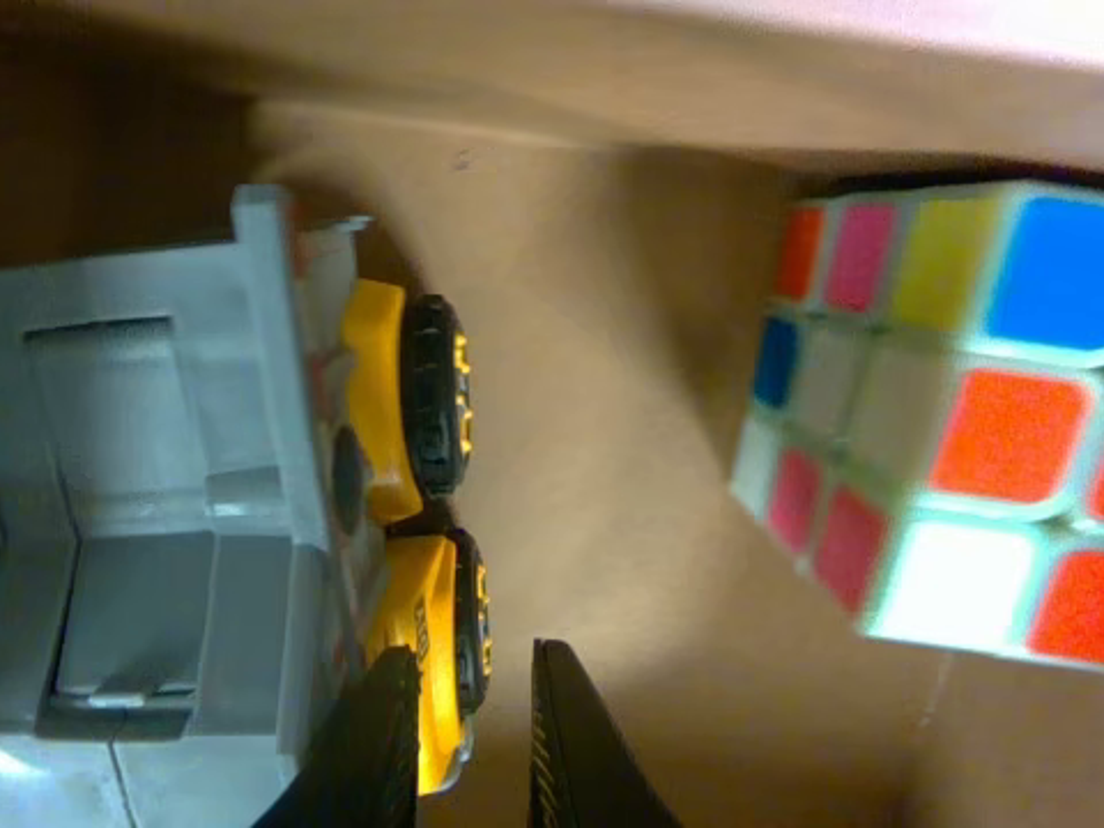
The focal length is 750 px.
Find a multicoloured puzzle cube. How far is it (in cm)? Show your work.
Pixel: (962, 474)
Edge pixels: (963, 187), (963, 647)
Size in pixels = 647 - 187 = 460 px
Actual size ≈ 5.6 cm
Distance = focal length * actual size / size in pixels = 750 * 5.6 / 460 = 9.1 cm
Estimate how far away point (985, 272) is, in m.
0.08
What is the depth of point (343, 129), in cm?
13.4
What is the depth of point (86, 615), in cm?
9.5
